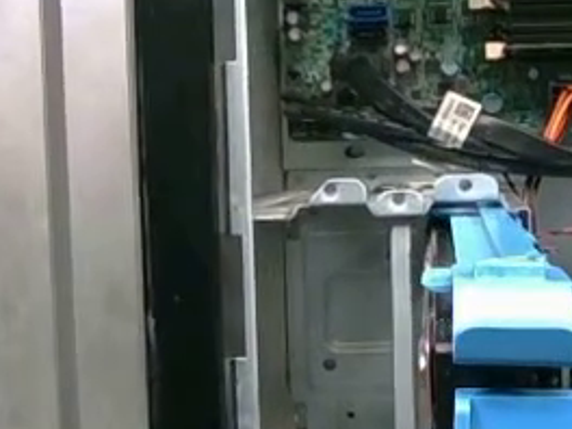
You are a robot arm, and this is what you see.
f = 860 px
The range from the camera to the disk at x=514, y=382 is 116 millimeters.
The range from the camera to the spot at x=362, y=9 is 357 millimeters.
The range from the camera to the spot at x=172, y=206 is 223 millimeters.
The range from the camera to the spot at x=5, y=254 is 425 millimeters.
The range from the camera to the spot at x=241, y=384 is 231 millimeters.
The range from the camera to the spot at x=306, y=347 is 396 millimeters.
